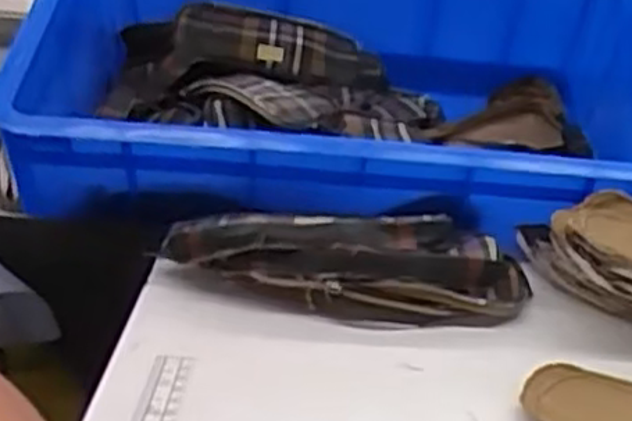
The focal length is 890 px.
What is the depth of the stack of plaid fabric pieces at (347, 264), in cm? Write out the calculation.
Endpoints: (160, 255), (513, 257)
True size: about 23.2 cm
Size in the image = sqrt((513 - 160)^2 + (257 - 255)^2) = 353 px
Distance from the camera = focal length * true size / size in the image = 890 * 23.2 / 353 = 58.5 cm
